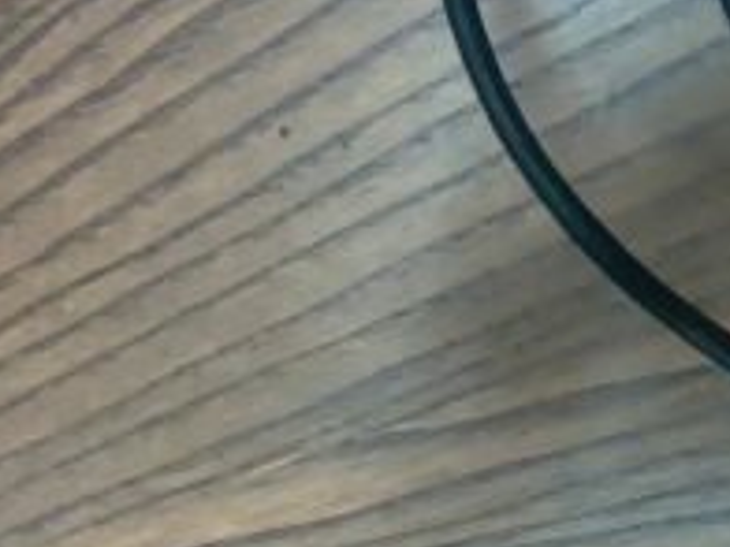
Compute the norm of the vector from the point at (292, 184) to the point at (497, 340). Use millimeters. Roughly is fine.
46 millimeters.
Guess how far the point at (493, 31) is from the lens. Use millimeters. Roughly is fine.
205 millimeters.
From this vantage point, how far off is the point at (497, 340), in millimeters? Roughly is fine.
214 millimeters.
